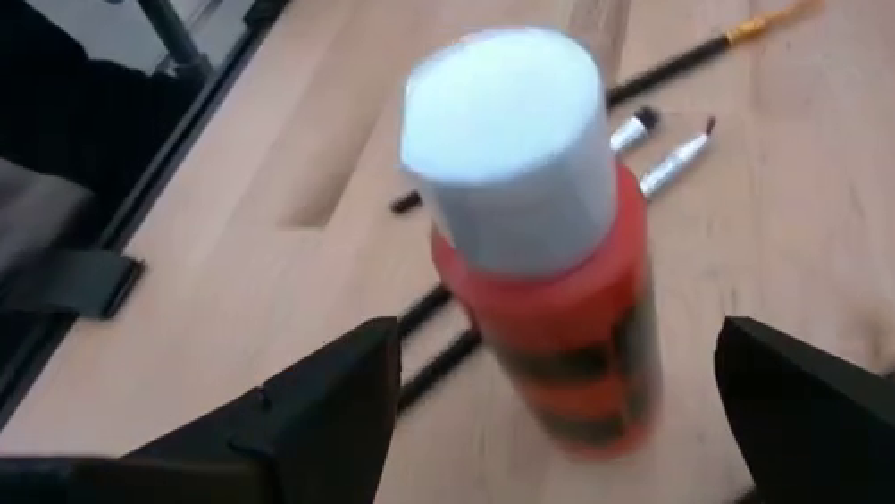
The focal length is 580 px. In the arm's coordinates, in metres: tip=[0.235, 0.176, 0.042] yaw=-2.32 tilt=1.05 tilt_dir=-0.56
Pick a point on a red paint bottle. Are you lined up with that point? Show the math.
Red paint bottle: pixel (574, 345)
Going straight down, the gripper lands at: (556, 335)
Offset right in the picture ≈ 0.005 m
Offset up in the picture ≈ -0.009 m
Picture right, in the arm's axes = (cos(yaw), sin(yaw)) = (cos(-2.32), sin(-2.32)) = (-0.681, -0.732)
Picture up, in the arm's axes = (-sin(yaw), cos(yaw)) = (0.732, -0.681)
Move = offset right × picture right + offset up × picture up = 0.005 × (-0.681, -0.732) + (-0.009) × (0.732, -0.681) = (-0.010, 0.002) m
Goal = tip + move = (0.235, 0.176) + (-0.010, 0.002) = (0.225, 0.178) m
Length of the move = √((-0.010)² + 0.002²) = 0.010 m
Lined up (within 0.02 m)? 0.010 < 0.02, so yes
